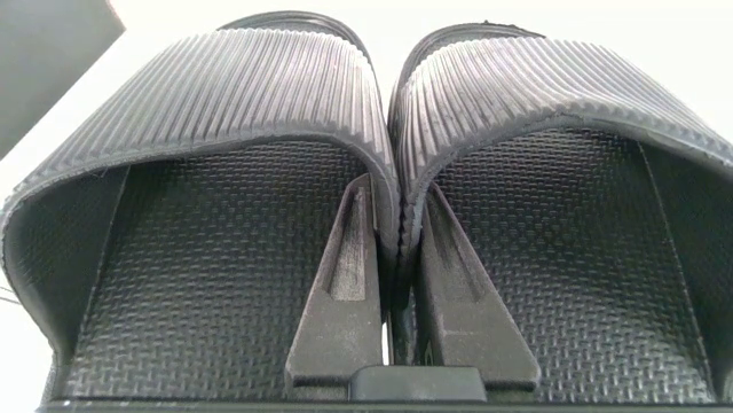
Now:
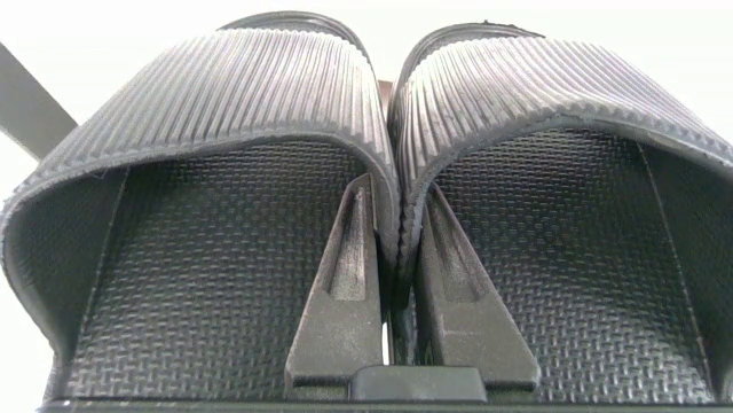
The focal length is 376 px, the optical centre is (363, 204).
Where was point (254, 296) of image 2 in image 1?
moved
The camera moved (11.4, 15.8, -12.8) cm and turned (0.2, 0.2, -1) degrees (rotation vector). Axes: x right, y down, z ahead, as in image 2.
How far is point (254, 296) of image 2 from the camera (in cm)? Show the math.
In image 1: it moved, so can't triangulate
Estimated depth ≈ 11.9 cm
